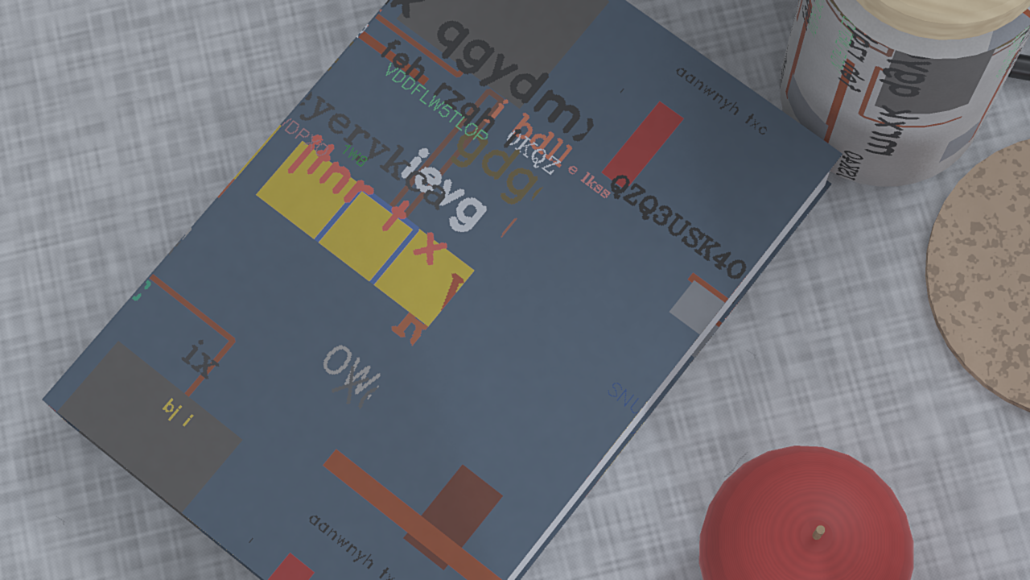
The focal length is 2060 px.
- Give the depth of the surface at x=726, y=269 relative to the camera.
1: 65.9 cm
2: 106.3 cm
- 1: 65.9 cm
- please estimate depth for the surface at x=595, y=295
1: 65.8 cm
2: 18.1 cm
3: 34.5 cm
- 1: 65.8 cm
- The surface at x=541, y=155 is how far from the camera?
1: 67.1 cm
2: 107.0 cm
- 1: 67.1 cm
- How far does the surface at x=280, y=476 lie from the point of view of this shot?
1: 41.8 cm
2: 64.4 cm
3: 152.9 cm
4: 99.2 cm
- 2: 64.4 cm
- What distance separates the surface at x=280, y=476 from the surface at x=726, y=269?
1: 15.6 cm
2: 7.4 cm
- 1: 15.6 cm
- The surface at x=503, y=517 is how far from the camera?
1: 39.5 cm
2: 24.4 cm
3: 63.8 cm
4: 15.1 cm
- 3: 63.8 cm
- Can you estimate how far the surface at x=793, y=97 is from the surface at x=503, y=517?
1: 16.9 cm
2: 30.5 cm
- 1: 16.9 cm
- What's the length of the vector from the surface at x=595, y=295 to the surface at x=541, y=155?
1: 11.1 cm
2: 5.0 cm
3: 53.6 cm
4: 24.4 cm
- 2: 5.0 cm
